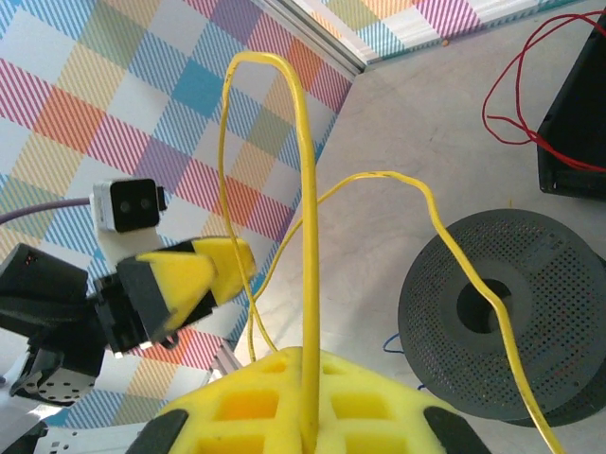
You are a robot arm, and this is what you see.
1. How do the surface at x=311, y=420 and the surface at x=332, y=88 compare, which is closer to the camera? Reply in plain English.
The surface at x=311, y=420 sits closer.
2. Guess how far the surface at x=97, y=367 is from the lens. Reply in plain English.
Depth: 13.1in.
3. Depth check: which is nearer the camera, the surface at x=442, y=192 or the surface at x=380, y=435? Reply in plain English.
I'd say the surface at x=380, y=435.
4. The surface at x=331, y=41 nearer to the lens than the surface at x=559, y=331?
Nope.
